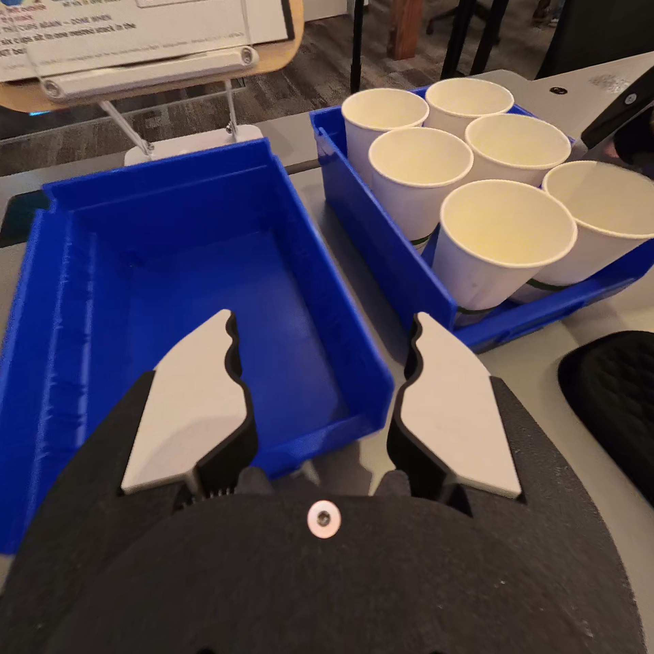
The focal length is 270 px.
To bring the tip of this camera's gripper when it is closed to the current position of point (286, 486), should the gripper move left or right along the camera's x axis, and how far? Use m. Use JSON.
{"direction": "left", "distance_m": 0.032}

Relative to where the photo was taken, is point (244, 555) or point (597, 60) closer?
point (244, 555)

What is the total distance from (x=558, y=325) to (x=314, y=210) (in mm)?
316

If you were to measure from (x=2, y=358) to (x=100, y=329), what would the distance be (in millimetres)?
82

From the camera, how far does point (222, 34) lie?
285 millimetres

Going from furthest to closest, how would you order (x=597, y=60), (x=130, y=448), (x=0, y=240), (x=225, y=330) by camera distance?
(x=597, y=60)
(x=0, y=240)
(x=225, y=330)
(x=130, y=448)

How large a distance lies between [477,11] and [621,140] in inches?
141.53

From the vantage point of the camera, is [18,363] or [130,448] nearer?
[130,448]

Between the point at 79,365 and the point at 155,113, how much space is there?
8.967 feet

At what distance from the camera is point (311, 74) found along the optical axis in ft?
7.530

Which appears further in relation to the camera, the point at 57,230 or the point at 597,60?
the point at 597,60

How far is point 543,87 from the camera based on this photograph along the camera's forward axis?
0.607 metres

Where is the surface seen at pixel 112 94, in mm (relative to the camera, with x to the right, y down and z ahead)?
(-224, -243, 287)

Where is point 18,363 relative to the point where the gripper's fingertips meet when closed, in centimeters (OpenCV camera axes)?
(-18.9, 3.0, 2.4)

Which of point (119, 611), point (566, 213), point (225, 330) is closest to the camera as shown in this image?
point (119, 611)

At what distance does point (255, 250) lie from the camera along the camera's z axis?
1.121ft

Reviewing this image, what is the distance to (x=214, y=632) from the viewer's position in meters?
0.038

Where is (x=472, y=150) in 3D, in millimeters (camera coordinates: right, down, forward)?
(130, -157, 245)

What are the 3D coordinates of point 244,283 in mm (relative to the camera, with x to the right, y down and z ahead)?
(-95, -51, 317)

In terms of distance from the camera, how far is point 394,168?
0.889 feet

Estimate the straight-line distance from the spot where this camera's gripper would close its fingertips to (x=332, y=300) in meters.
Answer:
0.061

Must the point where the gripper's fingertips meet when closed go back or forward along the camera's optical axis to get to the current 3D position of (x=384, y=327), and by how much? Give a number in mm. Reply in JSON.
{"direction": "forward", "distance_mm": 142}

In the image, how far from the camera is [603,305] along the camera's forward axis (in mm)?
291

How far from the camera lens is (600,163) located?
225 millimetres

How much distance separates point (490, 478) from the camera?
6.0 centimetres

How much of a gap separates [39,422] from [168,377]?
0.520 feet

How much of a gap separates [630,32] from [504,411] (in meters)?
1.370
